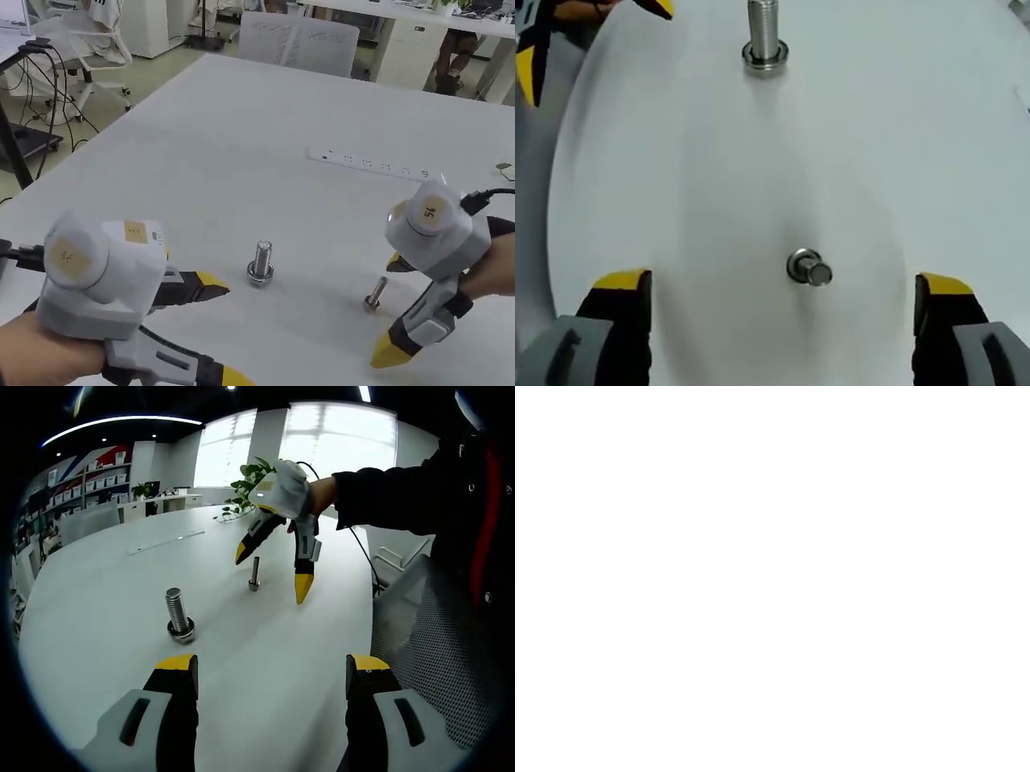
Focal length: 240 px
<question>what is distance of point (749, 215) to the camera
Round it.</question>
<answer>14 cm</answer>
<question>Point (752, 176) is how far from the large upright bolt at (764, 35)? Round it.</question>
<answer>10 cm</answer>
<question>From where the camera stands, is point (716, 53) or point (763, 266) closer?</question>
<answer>point (763, 266)</answer>
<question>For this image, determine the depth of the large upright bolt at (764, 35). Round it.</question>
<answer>13 cm</answer>
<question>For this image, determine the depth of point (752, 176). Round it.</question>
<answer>15 cm</answer>
